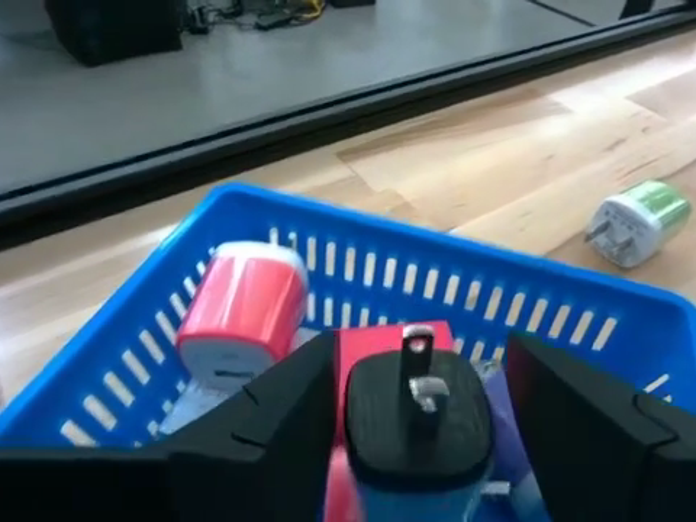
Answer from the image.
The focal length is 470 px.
[request] From the camera's view, does putting your hand on the left side of the green plug @ (637, 219) and pushing move the green plug @ (637, 219) toward the pink-and-white block @ (238, 313)?
[reply] No.
[request] A gripper heading camera-left to come level with the pink-and-white block @ (238, 313) halts here. Which error is this, overshot or stopped short?
[reply] Stopped short.
[request] To measure how far the green plug @ (637, 219) is from the gripper, holding the tape's zero end at the gripper, which way would the tape run as seen from the camera, right or left?
[reply] Right.
[request] If an ultrasonic sensor beside the lens pinged both, which echo would return first: the green plug @ (637, 219) or the pink-and-white block @ (238, 313)?
[reply] The pink-and-white block.
